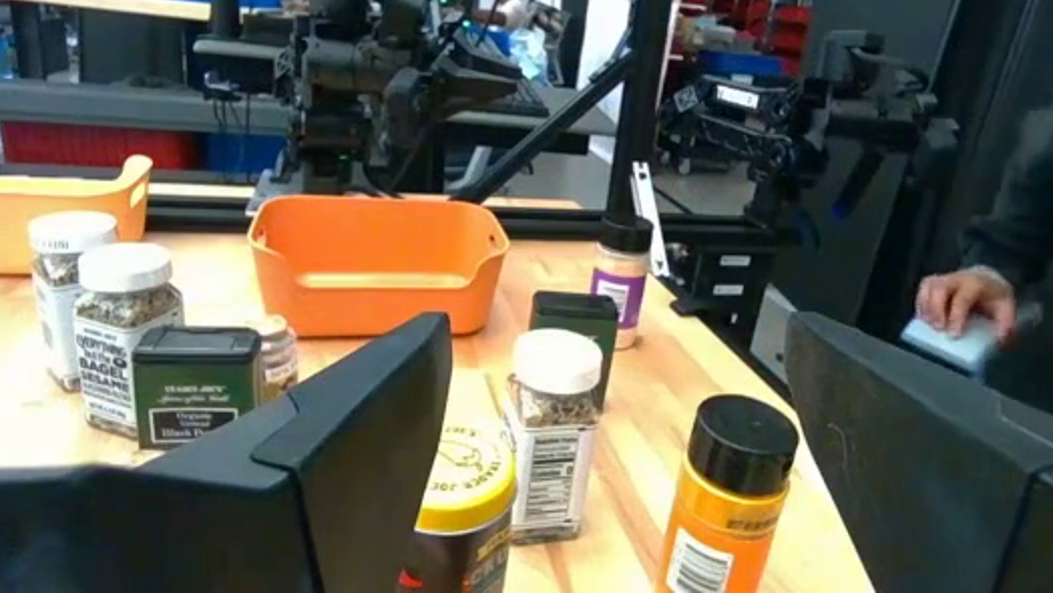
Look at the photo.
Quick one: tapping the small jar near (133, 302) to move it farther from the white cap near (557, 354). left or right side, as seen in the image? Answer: Right.
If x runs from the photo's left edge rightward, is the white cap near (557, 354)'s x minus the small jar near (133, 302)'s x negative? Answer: No.
